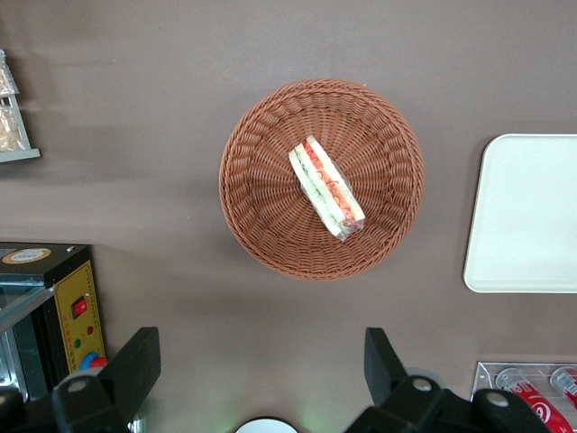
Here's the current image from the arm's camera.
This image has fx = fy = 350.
Operator: whats closer to the camera the sandwich seen at (326, 188) or the beige tray seen at (528, 217)
Robot: the sandwich
Operator: Grasp planning: width of the round reddish-brown basket seen at (251, 198)?
Robot: 0.291 metres
